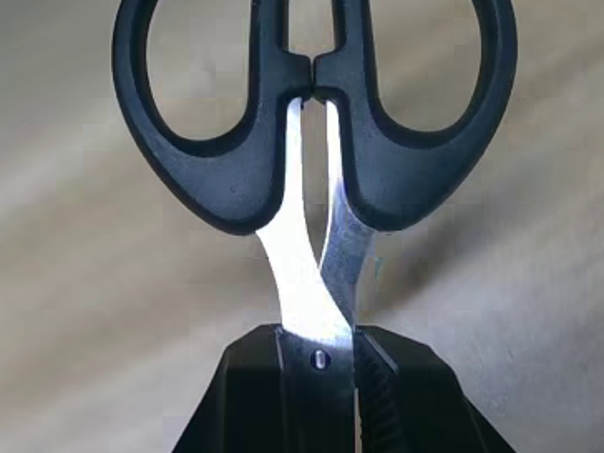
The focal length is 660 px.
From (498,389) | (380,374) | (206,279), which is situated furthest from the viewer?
(206,279)

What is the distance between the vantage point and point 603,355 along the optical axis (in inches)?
5.53

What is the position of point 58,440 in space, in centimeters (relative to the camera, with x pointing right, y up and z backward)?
(-6.1, -5.4, -15.6)

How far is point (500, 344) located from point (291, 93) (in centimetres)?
7.9

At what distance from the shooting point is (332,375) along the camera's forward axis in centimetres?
9.5

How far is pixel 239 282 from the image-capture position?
0.16m

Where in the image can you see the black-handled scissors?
(316, 116)

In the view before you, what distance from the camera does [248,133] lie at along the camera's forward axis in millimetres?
99

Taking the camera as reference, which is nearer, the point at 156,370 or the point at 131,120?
the point at 131,120

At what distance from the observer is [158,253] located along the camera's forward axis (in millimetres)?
169

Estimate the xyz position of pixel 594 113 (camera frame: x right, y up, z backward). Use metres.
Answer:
(0.069, 0.026, -0.159)

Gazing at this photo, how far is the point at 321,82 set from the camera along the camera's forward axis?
99 millimetres

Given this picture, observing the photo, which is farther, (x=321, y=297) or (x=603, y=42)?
(x=603, y=42)

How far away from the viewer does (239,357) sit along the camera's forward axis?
8.1 cm

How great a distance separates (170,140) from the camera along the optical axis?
0.10 metres

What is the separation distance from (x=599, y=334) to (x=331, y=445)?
78mm

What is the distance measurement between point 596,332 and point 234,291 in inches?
3.26
